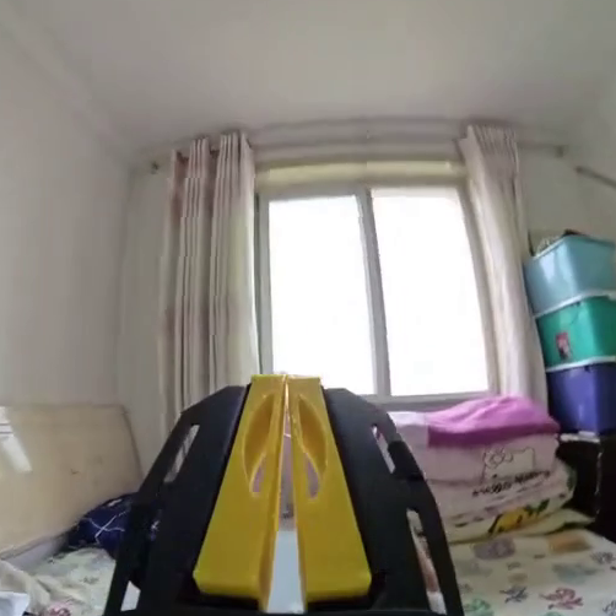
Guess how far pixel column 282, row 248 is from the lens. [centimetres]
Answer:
250
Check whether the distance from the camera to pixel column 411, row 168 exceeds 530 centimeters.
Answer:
No.
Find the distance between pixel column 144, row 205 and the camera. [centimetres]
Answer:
243
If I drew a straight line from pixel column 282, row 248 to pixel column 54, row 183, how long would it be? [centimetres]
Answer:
154
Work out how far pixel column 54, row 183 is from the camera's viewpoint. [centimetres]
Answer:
162
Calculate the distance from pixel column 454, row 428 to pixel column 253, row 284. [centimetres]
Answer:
143
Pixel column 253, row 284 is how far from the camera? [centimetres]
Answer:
214
